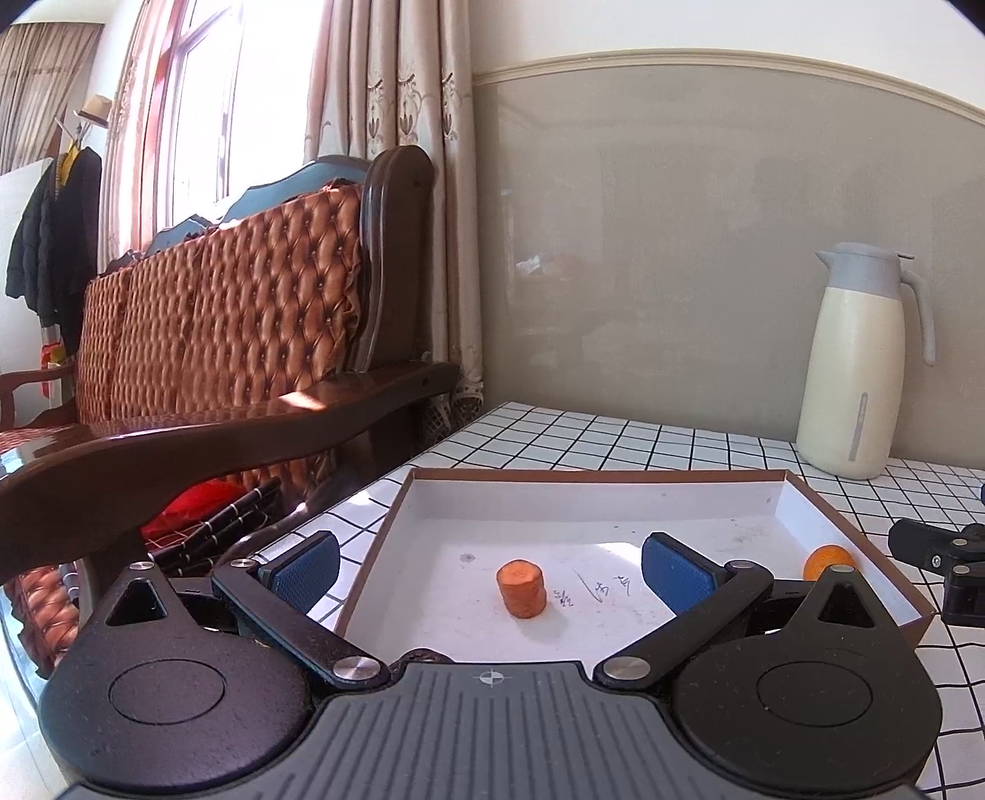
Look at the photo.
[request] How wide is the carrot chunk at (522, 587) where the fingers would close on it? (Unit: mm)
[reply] Approx. 27 millimetres
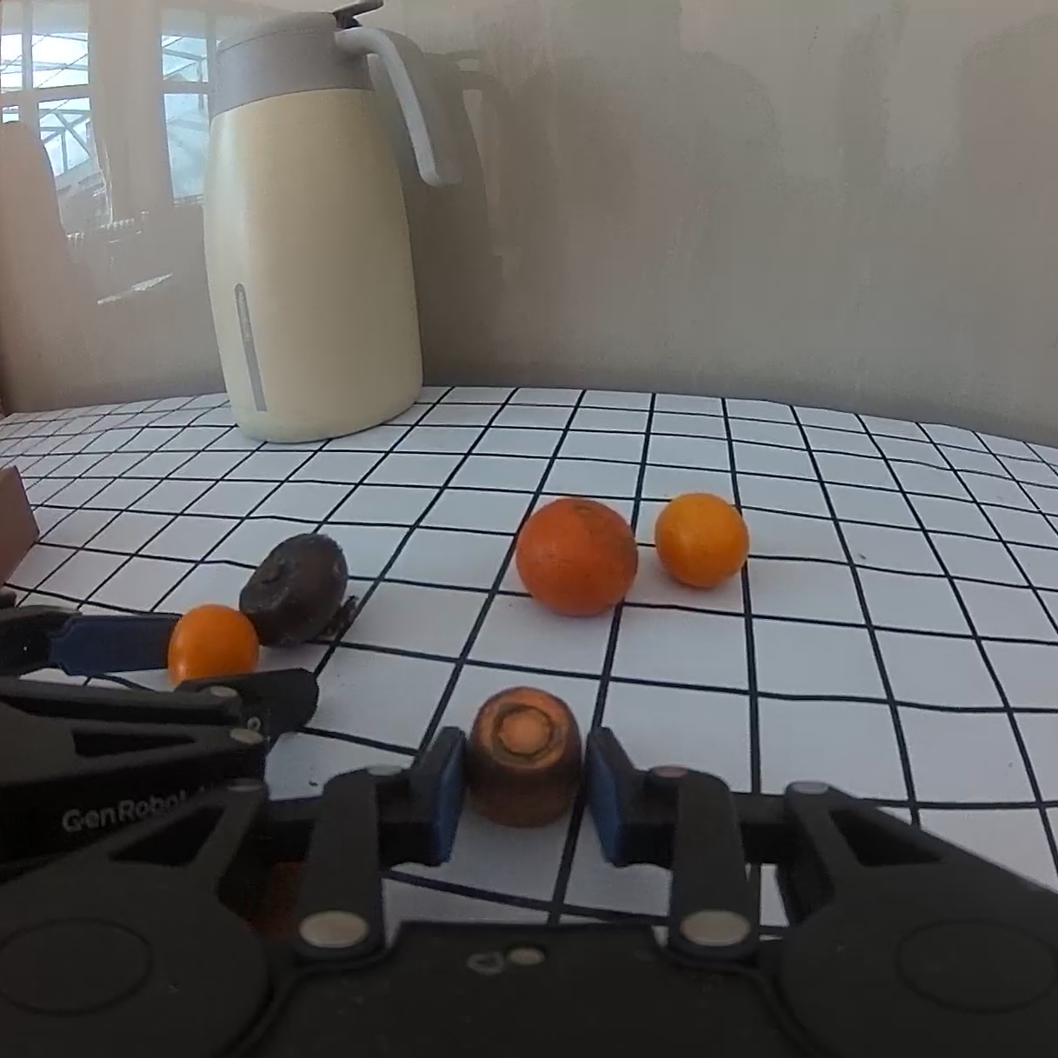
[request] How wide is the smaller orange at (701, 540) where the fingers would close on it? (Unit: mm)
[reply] Approx. 35 millimetres
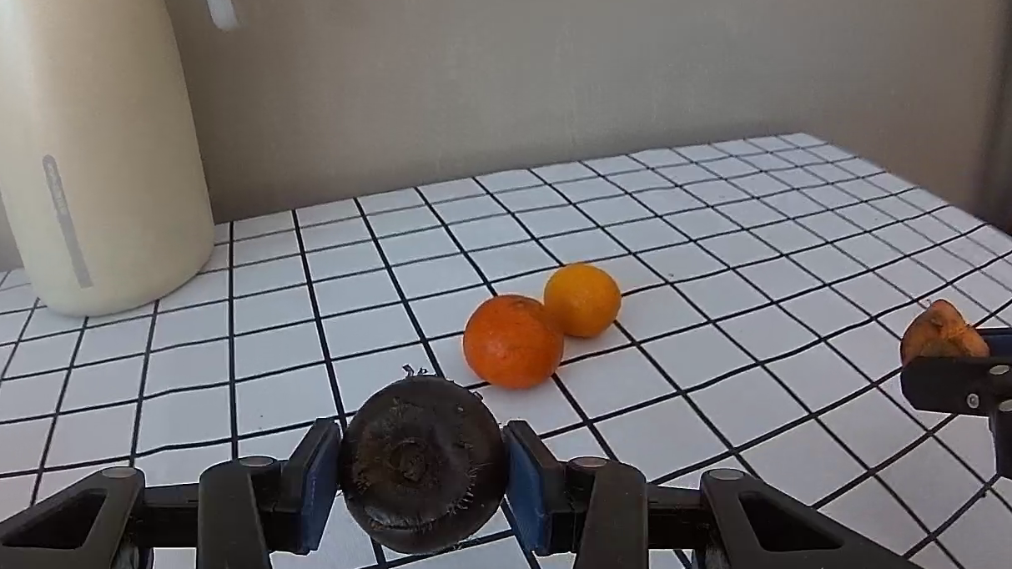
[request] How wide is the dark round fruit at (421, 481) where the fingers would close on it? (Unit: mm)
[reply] Approx. 38 millimetres
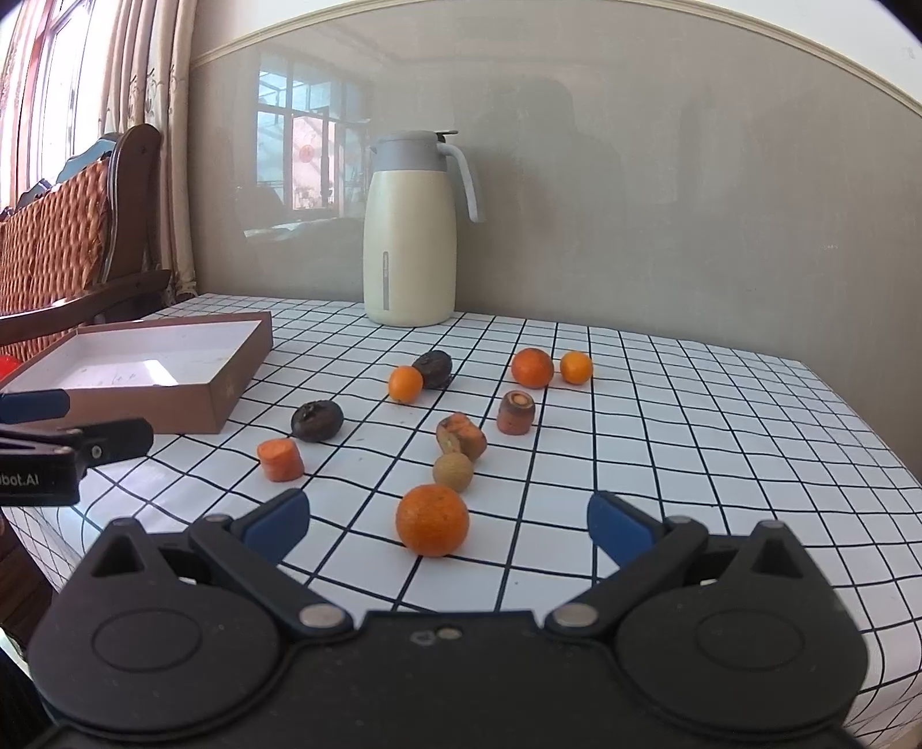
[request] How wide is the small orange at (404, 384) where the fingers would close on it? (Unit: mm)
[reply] Approx. 31 millimetres
